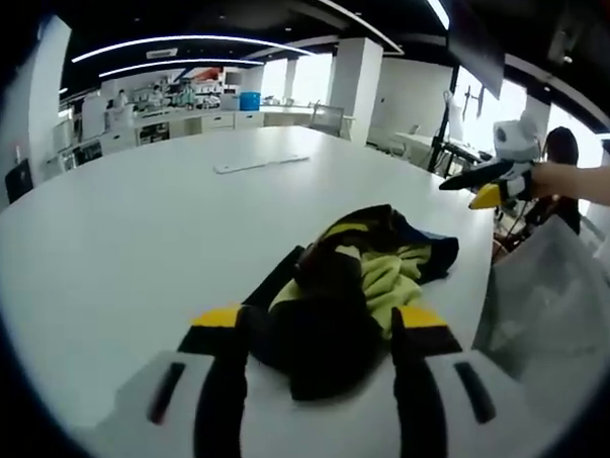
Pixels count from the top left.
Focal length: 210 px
Identify the one closer to the camera: the spot at (374, 164) or the spot at (256, 352).
A: the spot at (256, 352)
B: the spot at (374, 164)
A
How far does the spot at (236, 182) lie from the point of view of this shot?
A: 0.279 m
B: 0.718 m
C: 0.447 m
C
At what distance from the camera does the spot at (409, 169) appear?
A: 0.326 m
B: 0.488 m
C: 1.094 m
D: 0.731 m
D
How long would a straight line from the spot at (376, 61) to the spot at (247, 95) be?
A: 3.254 m
B: 6.881 m
A
Depth reading at the spot at (247, 95)?
A: 2.337 m
B: 4.361 m
A
